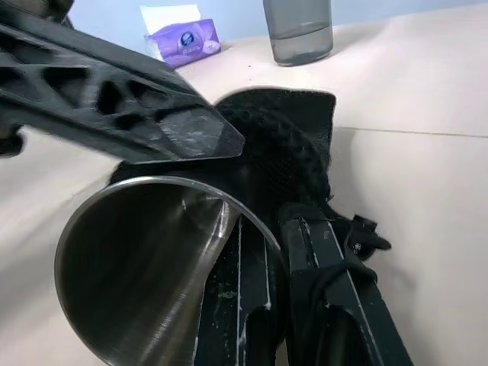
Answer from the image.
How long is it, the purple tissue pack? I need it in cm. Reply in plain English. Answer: The physical length of the purple tissue pack comes to roughly 11.4 centimeters.
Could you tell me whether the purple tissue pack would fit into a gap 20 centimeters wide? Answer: Yep
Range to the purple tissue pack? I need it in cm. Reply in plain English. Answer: Seen from the camera, the purple tissue pack lies at a depth of 55.7 centimeters.
